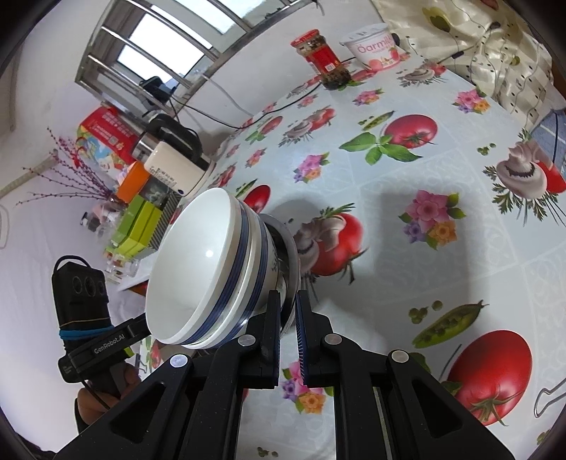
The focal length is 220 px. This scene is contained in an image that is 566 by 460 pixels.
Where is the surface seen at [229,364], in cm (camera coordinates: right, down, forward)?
(-1.8, 4.2, 6.4)

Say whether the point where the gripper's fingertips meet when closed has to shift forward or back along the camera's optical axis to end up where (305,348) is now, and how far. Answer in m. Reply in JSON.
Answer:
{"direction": "back", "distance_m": 0.056}

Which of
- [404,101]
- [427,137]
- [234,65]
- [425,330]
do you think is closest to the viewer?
[425,330]

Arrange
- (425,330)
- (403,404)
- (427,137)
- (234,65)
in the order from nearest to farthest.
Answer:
(403,404) < (425,330) < (427,137) < (234,65)

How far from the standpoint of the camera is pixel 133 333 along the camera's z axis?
0.13 meters

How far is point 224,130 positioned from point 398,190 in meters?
0.69

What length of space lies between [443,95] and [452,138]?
99 millimetres

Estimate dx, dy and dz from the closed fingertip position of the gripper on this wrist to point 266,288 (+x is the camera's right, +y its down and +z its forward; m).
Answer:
(-0.011, -0.010, -0.008)

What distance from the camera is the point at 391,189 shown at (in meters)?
0.19

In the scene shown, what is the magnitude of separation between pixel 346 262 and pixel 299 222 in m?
0.08

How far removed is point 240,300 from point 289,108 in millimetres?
492

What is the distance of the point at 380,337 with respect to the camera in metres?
0.14

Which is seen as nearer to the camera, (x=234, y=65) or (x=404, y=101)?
(x=404, y=101)

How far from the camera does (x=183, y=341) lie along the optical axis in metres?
0.11

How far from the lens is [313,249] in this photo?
21.5 centimetres

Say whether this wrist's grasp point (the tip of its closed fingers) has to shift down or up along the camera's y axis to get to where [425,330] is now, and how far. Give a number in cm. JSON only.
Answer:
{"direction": "down", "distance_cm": 2.5}

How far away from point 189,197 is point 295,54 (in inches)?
20.59

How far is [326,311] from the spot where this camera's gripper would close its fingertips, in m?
0.06

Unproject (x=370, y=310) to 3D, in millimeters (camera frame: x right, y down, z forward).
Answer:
(67, 53, 151)

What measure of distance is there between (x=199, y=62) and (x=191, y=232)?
2.298ft

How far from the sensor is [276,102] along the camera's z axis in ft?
1.76

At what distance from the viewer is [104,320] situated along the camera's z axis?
0.17 metres

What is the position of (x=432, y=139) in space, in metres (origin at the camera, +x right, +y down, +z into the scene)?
(0.159, -0.107, 0.172)

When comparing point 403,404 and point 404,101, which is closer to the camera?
point 403,404

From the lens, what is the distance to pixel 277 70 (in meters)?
0.49

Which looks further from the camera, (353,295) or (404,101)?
(404,101)

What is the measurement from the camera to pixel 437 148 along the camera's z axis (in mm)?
165
